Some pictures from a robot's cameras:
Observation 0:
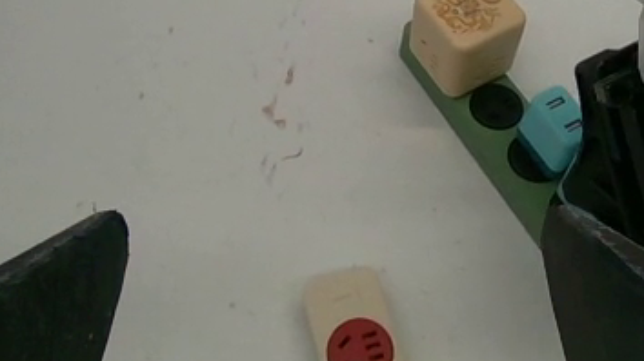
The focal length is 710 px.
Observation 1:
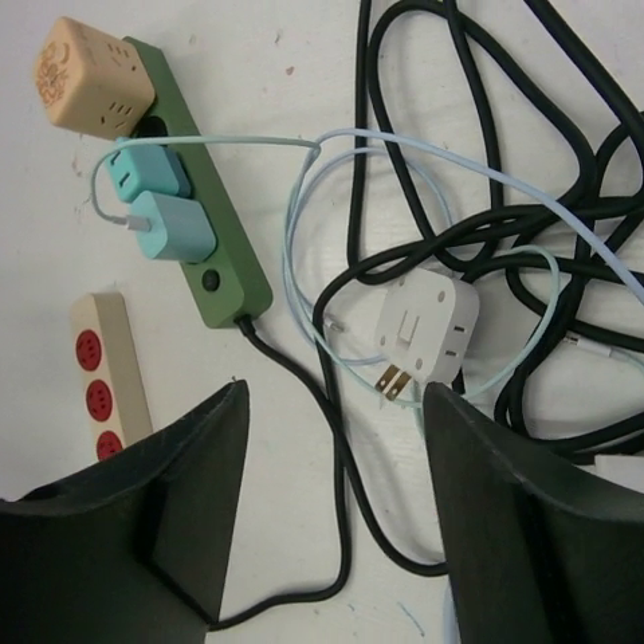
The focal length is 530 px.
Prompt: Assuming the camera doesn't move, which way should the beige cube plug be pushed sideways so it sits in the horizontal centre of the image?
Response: right

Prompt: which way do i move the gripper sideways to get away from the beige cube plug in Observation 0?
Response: left

